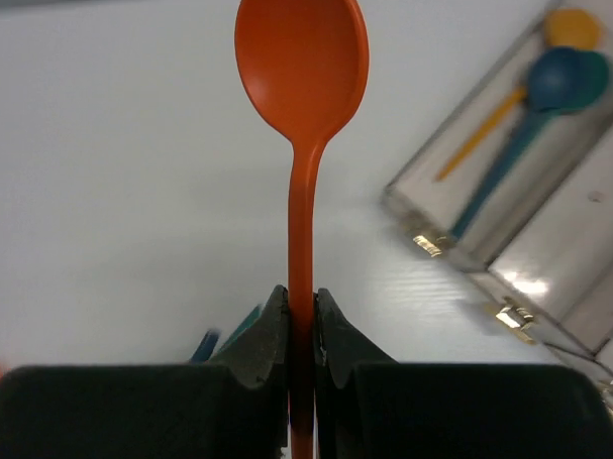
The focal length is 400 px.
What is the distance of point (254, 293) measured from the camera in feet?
1.03

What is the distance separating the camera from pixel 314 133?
4.39 inches

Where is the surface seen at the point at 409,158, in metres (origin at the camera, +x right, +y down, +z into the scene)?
(0.082, -0.056, 0.315)

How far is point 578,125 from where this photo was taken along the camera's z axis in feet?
0.99

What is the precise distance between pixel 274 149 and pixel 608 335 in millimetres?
286

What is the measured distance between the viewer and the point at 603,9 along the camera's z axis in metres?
0.31

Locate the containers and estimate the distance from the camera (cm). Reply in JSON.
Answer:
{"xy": [575, 241], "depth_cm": 29.4}

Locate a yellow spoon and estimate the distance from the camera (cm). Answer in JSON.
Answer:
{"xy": [570, 27], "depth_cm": 29.9}

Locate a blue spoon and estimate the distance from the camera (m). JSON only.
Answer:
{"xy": [554, 78], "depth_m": 0.297}

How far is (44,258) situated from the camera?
337mm

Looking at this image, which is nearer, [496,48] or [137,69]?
[496,48]

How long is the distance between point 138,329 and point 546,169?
1.132 feet

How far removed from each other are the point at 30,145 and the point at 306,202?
35.1cm

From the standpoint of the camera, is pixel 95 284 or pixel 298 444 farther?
pixel 95 284

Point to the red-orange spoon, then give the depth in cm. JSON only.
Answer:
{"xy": [302, 60], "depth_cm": 11.3}

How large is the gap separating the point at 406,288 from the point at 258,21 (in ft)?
0.77

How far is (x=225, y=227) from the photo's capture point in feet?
1.06

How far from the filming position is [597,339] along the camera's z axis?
11.12 inches

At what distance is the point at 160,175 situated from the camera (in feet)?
1.10

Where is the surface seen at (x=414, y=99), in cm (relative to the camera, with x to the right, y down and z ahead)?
(8.7, -10.5, 32.1)

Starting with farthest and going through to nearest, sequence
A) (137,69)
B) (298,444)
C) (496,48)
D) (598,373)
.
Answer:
(137,69) → (496,48) → (598,373) → (298,444)

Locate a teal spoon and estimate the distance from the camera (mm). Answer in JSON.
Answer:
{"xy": [597, 75], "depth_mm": 287}
